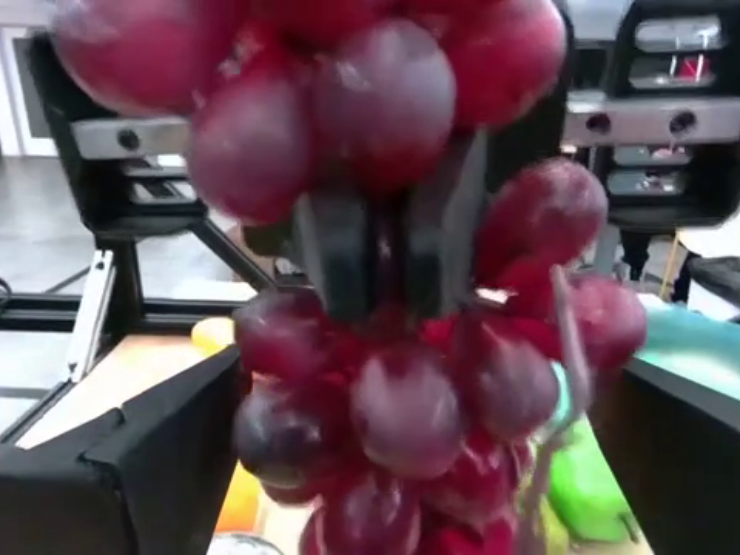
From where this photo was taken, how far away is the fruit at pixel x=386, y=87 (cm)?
~6.1cm
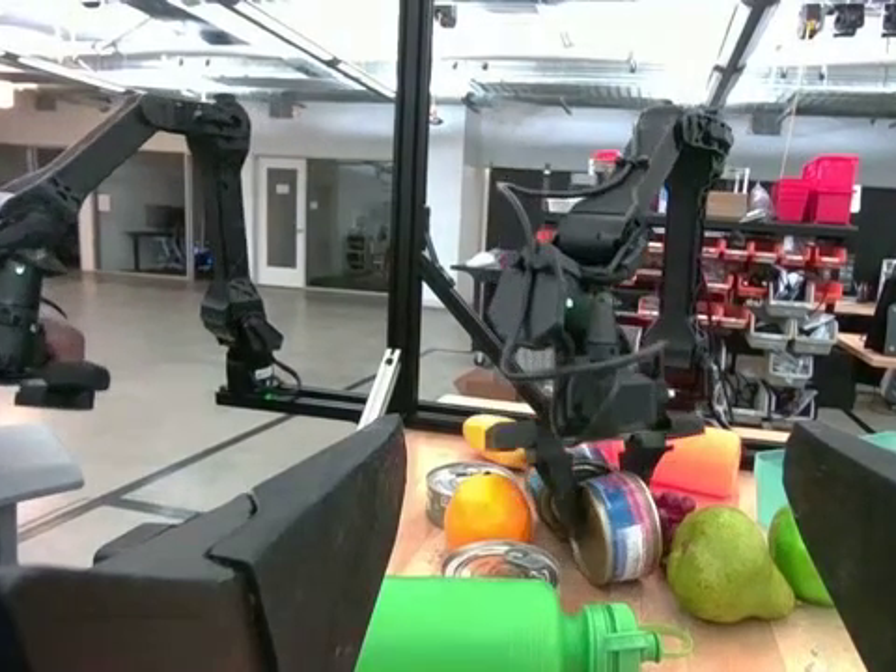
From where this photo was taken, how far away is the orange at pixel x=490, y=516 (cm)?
~46.7cm
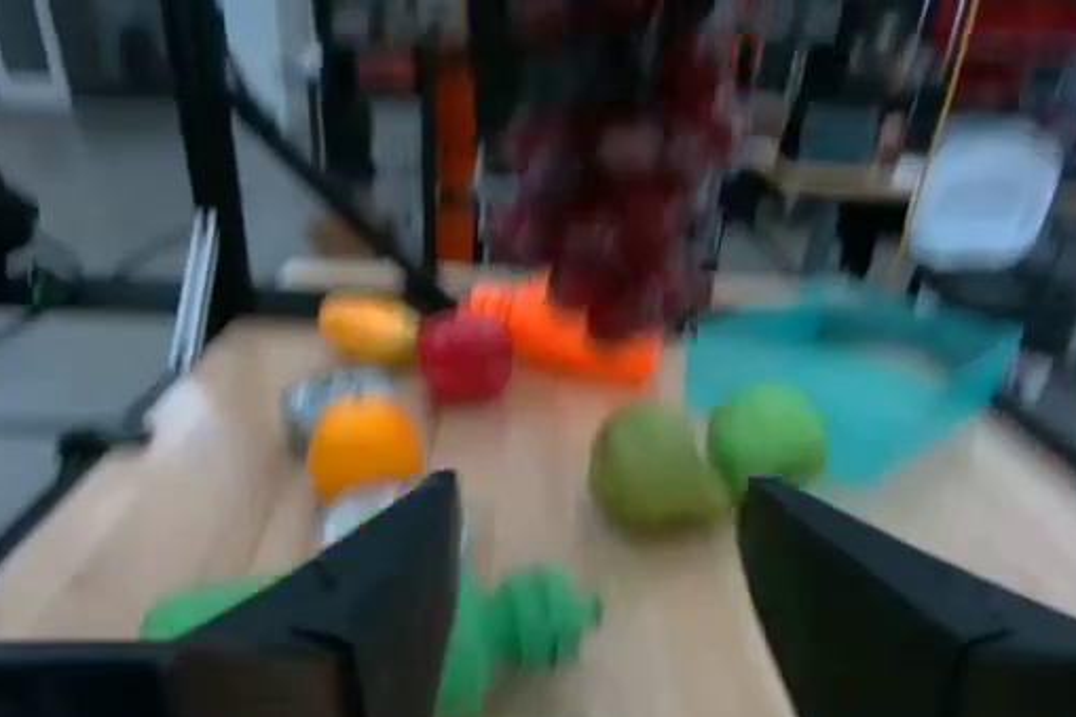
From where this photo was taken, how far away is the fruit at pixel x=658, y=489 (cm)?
~39.2cm
